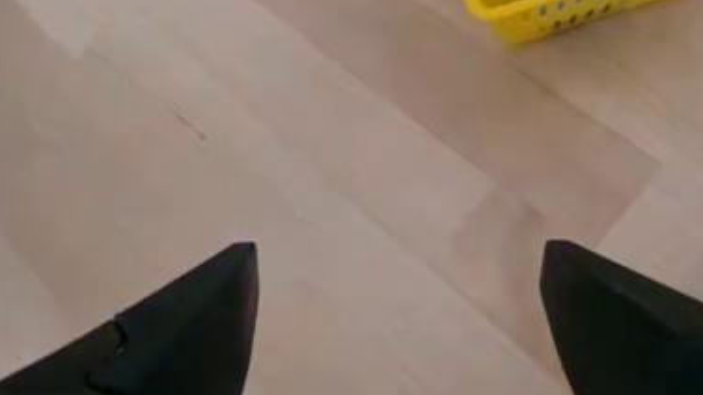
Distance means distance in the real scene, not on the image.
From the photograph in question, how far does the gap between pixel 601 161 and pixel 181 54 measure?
0.222 meters

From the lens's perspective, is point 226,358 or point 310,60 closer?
point 226,358

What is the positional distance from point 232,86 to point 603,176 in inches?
7.32

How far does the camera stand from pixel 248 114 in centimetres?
30.8

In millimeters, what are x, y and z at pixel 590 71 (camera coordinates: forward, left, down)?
(263, -105, -56)

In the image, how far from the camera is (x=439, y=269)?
262 millimetres

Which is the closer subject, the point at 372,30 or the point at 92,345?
the point at 92,345

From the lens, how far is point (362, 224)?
0.277 metres

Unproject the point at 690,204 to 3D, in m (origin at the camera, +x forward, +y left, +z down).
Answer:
(0.240, -0.135, 0.002)

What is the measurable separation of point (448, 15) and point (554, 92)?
64 millimetres

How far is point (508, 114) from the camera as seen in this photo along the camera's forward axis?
0.269 m

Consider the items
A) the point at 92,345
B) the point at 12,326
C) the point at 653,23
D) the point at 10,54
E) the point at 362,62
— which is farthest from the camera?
the point at 10,54

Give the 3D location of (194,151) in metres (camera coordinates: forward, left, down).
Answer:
(0.312, 0.081, -0.024)

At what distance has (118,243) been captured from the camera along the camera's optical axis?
313 mm

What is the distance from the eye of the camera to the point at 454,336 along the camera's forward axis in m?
0.254

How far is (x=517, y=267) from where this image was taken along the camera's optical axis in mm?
253

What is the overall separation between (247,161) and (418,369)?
12.9 centimetres

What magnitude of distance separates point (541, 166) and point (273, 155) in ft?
0.415

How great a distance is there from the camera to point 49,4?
36.8 centimetres

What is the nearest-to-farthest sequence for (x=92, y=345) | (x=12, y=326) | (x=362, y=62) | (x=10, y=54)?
(x=92, y=345) → (x=362, y=62) → (x=12, y=326) → (x=10, y=54)

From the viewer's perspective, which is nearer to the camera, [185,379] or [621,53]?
[185,379]

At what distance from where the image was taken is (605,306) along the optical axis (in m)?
0.085
